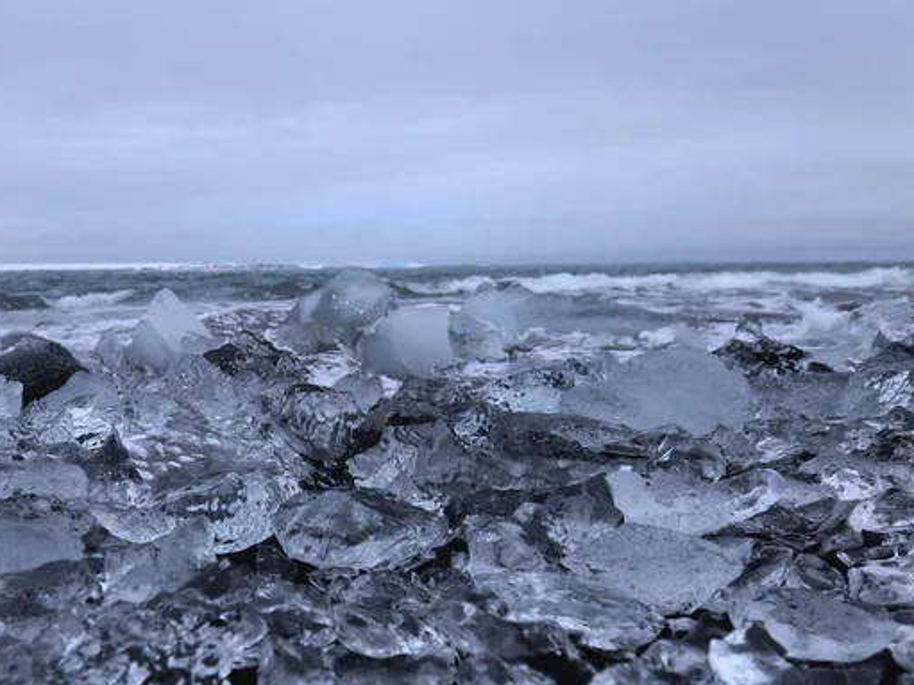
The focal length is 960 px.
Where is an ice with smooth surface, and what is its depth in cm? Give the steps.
Position in the image: (668, 394)
Edges: (566, 396), (750, 390)
Size in the image = √((750 - 566)² + (396 - 390)²) = 184 px
Actual size ≈ 42.0 cm
Depth = focal length · actual size / size in the image = 960 · 42.0 / 184 = 219.1 cm
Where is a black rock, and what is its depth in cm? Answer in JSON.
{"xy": [29, 365], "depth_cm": 254.0}
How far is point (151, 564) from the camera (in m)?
1.347
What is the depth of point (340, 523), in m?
1.450
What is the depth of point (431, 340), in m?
3.087
